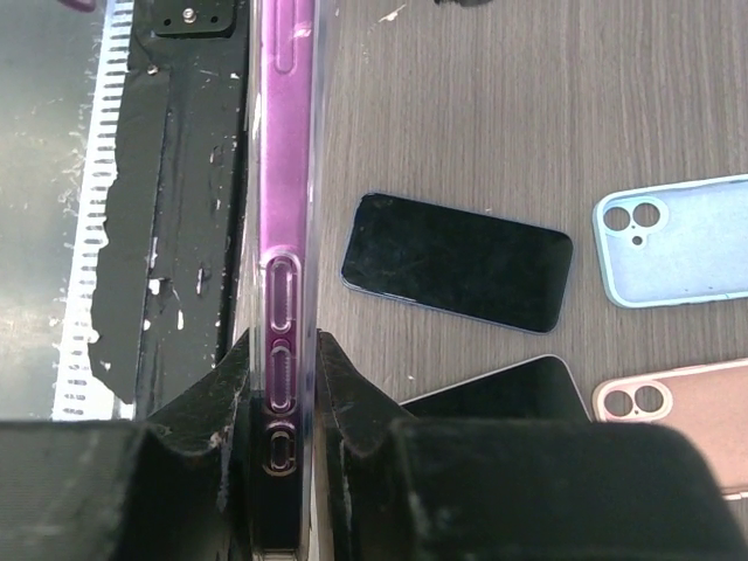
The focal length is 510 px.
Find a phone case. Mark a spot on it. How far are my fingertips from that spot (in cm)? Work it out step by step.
Where the fingertips would meet: at (289, 339), depth ≈ 14.9 cm
Phone case: at (698, 246), depth ≈ 31.8 cm
Ahead = object depth − fingertip depth = 31.8 − 14.9 = 16.9 cm
Right of the fingertips ≈ 25.7 cm
Down from the fingertips ≈ -4.0 cm
Total distance = √(ahead² + right² + down²) = √(16.9² + 25.7² + (-4.0)²) = 31.0 cm
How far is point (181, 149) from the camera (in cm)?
39.8
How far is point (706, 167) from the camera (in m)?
0.33
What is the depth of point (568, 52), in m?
0.35
